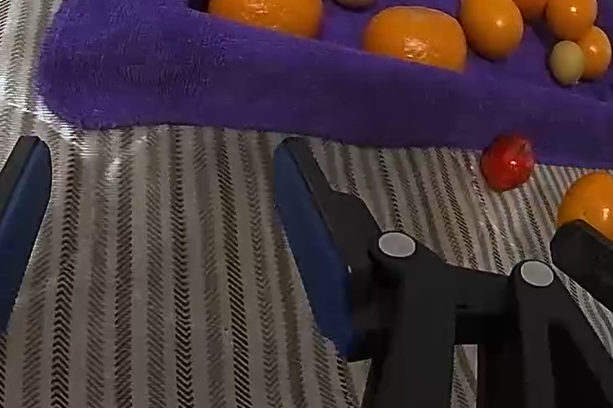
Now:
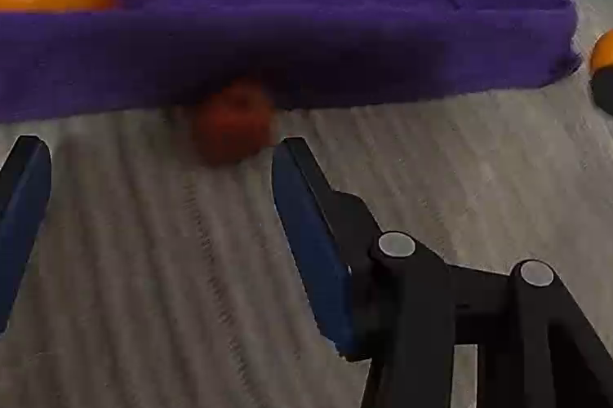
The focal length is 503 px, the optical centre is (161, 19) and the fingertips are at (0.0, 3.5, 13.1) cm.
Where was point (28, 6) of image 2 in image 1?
[420, 61]
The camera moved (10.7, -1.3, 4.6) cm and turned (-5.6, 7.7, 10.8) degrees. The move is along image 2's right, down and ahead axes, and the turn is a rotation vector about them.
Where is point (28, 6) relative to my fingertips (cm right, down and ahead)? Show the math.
Match in image 1: (420, 61)
Lens distortion: too large to triangulate
Depth by eye ~ 12.7 cm
Right of the camera = (x - centre x) * depth / focal length = (28 - 161) * 12.7 / 503 = -3.4 cm
Down from the camera = (y - centre y) * depth / focal length = (6 - 19) * 12.7 / 503 = -0.3 cm
From the fingertips = (right, down, depth) - fingertips = (-3.4, -0.3, 12.7) - (0.0, 3.5, 13.1) = (-3.4, -3.8, -0.4) cm
Would closing now pinch that exact spot? no
